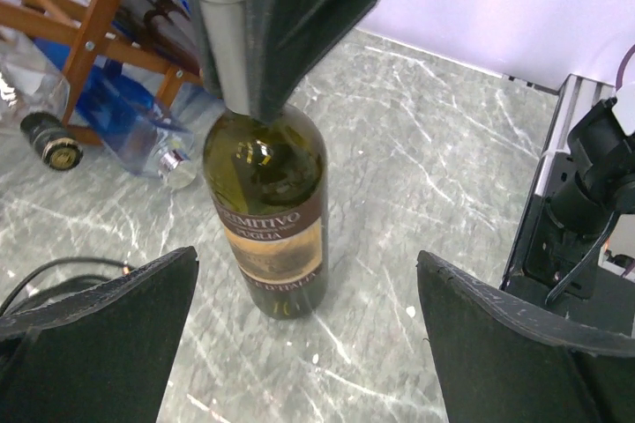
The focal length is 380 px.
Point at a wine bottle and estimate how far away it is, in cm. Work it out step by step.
Position in the image: (264, 156)
Endpoints: (203, 161), (325, 159)
Span in pixels = √((325 - 203)² + (161 - 159)²) = 122 px
Actual span ≈ 6.9 cm
Depth = focal length × actual span / span in pixels = 380 × 6.9 / 122 = 21.5 cm
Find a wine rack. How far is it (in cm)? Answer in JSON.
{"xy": [66, 22], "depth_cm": 35.7}
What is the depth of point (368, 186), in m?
0.471
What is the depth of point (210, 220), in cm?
43.8
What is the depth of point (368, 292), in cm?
39.5
